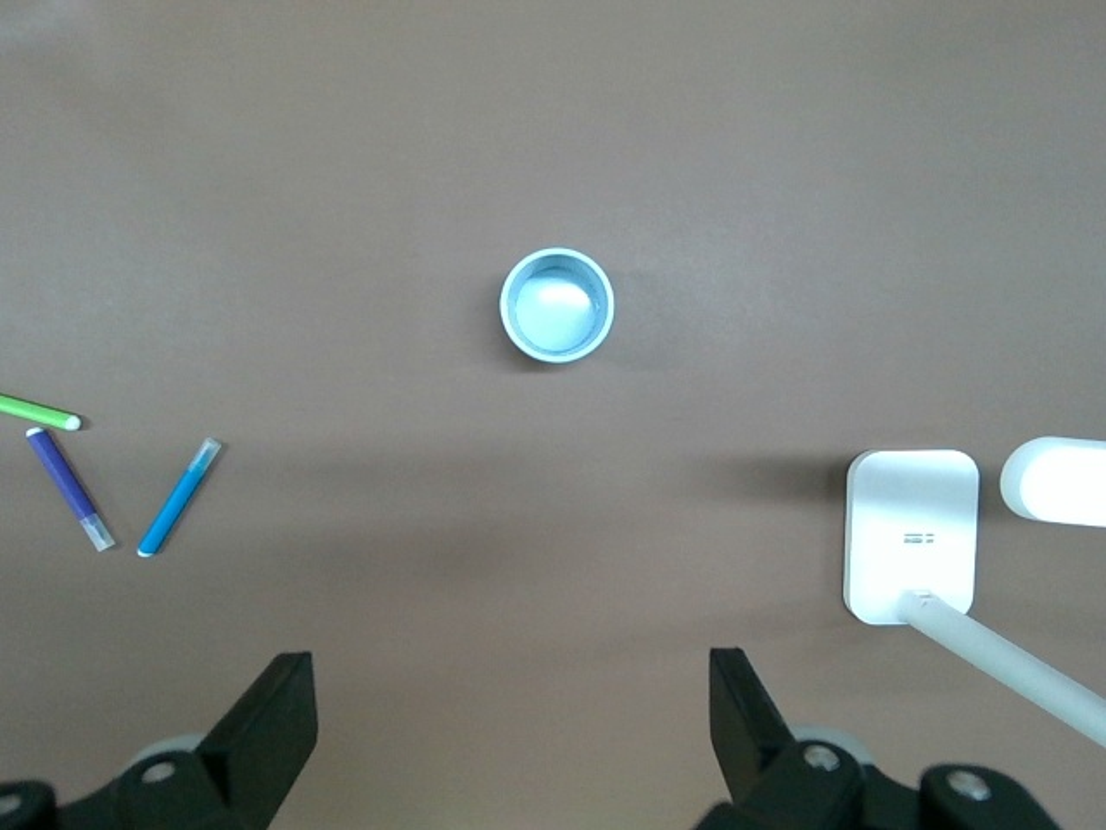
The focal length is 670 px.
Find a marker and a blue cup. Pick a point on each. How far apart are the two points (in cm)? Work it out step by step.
Marker: pixel (40, 440), depth: about 63.2 cm
Blue cup: pixel (559, 298), depth: about 61.6 cm
Gap across the image: about 51.2 cm
Depth gap = 63.2 - 61.6 = 1.6 cm
Distance = sqrt(gap across the image^2 + depth gap^2) = sqrt(51.2^2 + 1.6^2) = 51.2 cm
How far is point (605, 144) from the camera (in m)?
0.615
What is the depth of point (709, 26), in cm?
60.4
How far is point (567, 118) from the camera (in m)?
0.613
